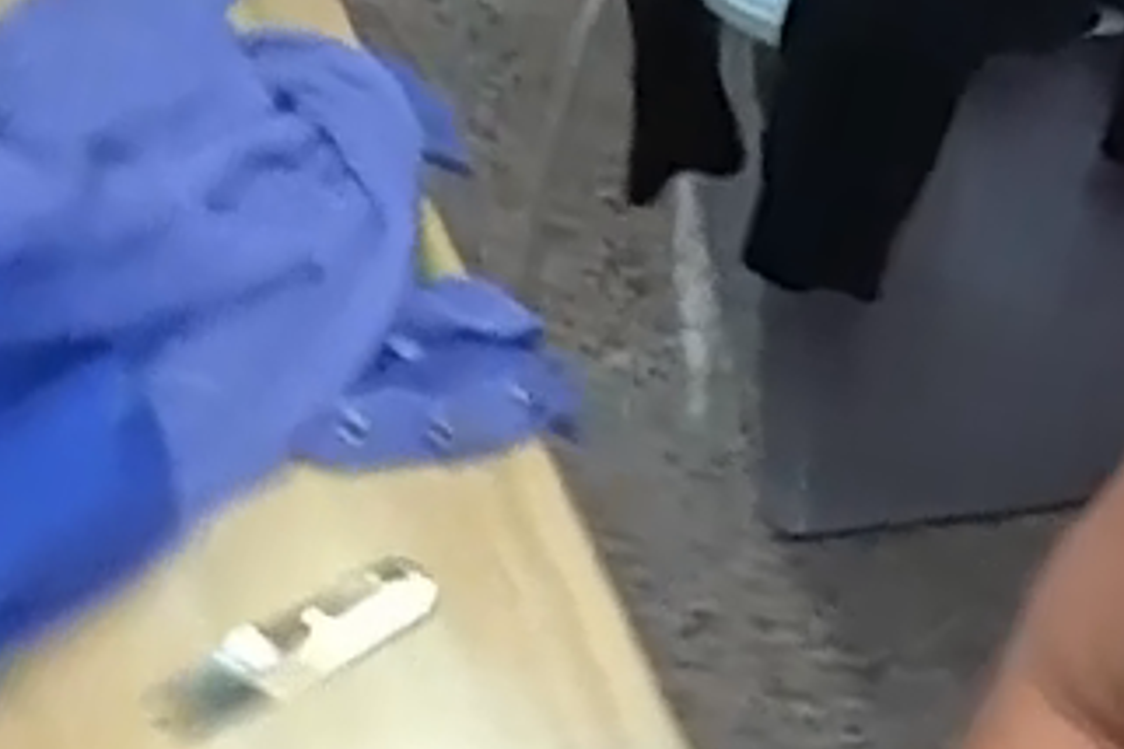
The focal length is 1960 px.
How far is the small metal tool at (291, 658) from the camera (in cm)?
68.7
